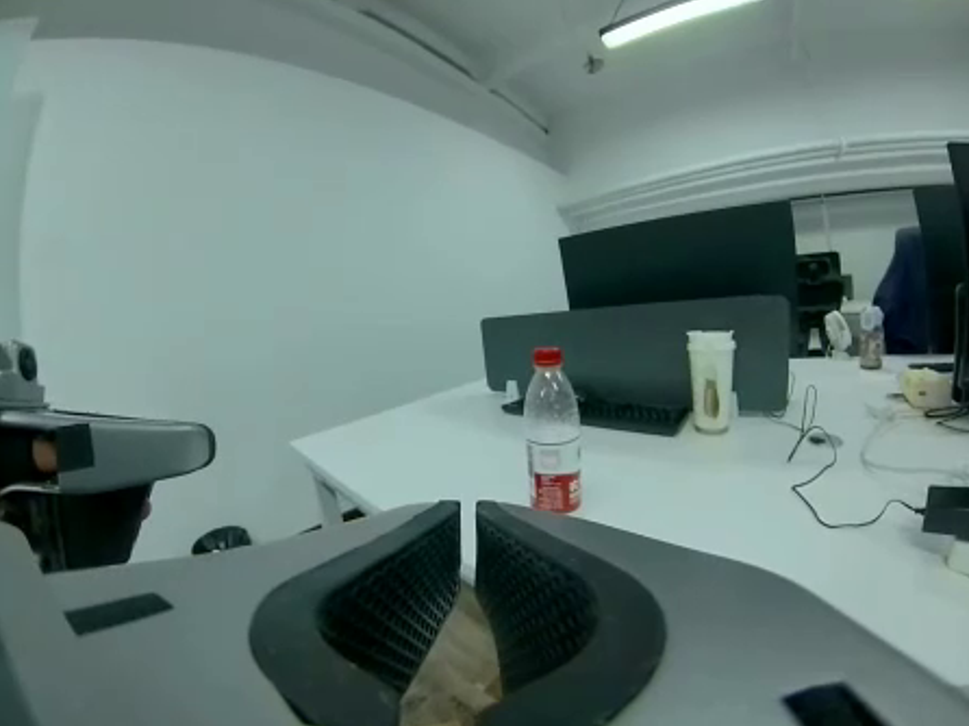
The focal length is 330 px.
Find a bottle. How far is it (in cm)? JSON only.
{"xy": [552, 407], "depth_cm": 35.3}
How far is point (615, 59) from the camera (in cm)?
252.6
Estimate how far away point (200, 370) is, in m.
1.082
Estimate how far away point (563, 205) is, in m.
3.385
